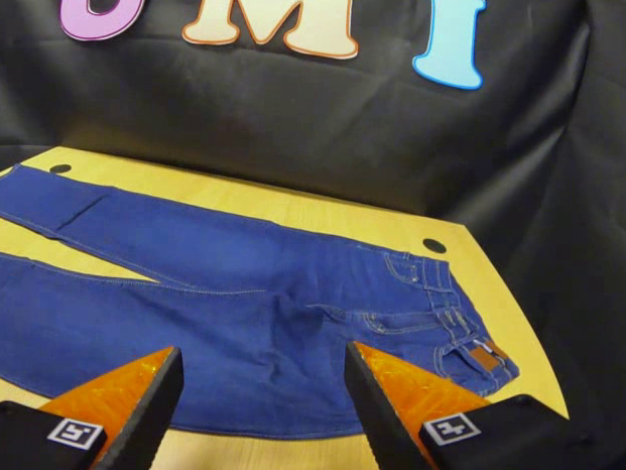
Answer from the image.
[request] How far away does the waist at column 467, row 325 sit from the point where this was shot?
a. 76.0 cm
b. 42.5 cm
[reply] b
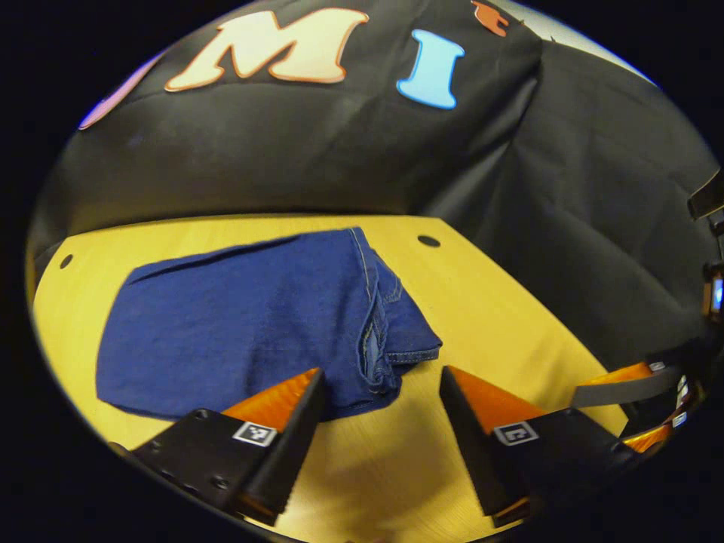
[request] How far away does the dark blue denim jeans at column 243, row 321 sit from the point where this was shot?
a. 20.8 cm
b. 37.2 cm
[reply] a
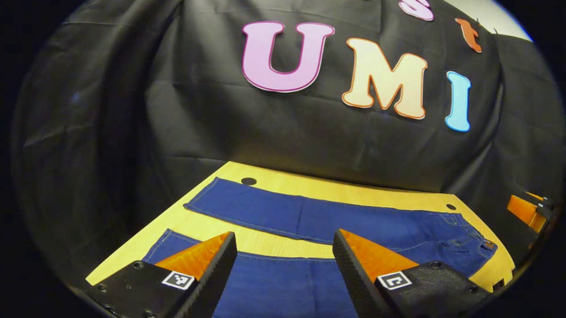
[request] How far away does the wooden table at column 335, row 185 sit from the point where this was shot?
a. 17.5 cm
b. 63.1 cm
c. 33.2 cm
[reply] b
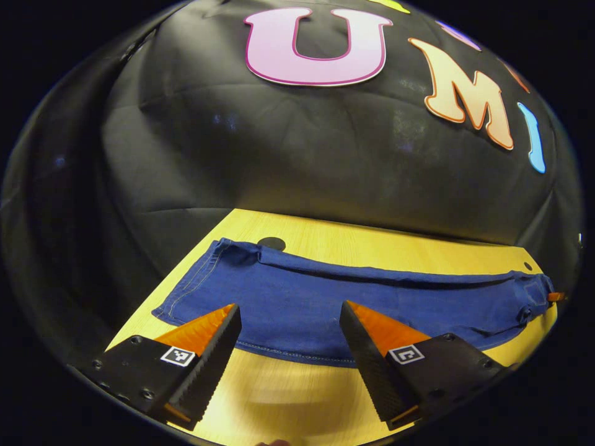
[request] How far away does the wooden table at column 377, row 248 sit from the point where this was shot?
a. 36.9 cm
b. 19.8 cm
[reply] a
